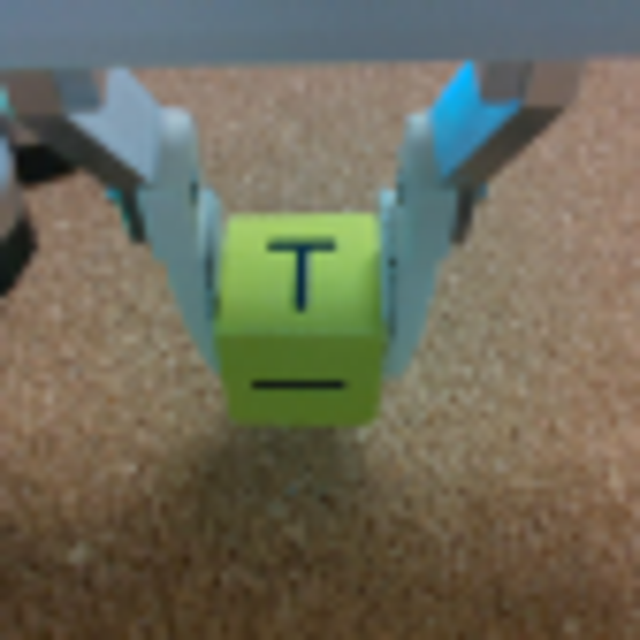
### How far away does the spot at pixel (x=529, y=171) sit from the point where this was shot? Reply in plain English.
Around 32.8 cm.

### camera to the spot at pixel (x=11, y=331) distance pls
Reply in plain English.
Somewhere near 23.6 cm.

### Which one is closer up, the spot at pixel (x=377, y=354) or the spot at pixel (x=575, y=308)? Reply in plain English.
It looks like the spot at pixel (x=377, y=354) is nearer.

